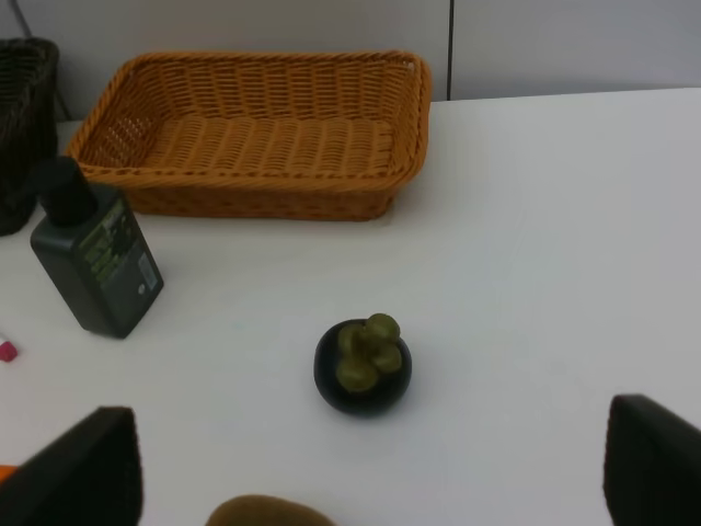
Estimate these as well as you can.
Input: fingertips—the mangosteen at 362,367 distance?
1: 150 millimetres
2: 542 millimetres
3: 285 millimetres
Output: 3
